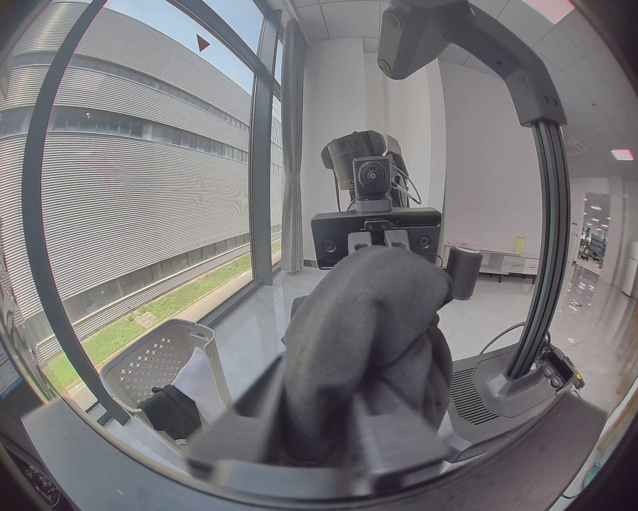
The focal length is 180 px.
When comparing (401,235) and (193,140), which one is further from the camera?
(193,140)

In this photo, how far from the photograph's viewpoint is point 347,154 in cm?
19.5

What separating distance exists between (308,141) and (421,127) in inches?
45.36

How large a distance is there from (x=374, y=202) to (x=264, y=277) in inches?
64.50

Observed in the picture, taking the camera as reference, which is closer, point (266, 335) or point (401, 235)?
point (401, 235)

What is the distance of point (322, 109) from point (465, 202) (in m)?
1.893

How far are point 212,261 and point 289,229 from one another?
85.5 centimetres

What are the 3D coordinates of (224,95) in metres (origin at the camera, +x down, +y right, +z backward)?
(-1.125, -0.654, -0.926)

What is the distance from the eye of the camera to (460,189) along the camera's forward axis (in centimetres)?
171.5

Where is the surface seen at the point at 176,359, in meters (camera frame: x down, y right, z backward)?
(0.427, -0.574, -0.555)

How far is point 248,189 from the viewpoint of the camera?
143.5cm

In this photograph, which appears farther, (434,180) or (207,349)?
(434,180)

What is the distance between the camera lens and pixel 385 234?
141mm

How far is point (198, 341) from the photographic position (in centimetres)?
56.3

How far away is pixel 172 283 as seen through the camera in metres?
0.805

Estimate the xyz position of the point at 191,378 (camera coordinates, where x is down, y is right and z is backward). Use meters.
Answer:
(0.339, -0.345, -0.372)

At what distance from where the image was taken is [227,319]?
1127 mm

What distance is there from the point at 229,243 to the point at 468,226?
254.0 centimetres

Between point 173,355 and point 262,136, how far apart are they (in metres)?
1.582

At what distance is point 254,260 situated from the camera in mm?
1632

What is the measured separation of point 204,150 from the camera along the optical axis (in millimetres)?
895

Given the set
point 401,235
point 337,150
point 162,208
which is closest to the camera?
point 401,235

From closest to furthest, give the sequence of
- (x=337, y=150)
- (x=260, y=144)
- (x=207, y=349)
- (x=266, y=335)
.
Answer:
(x=337, y=150)
(x=207, y=349)
(x=266, y=335)
(x=260, y=144)
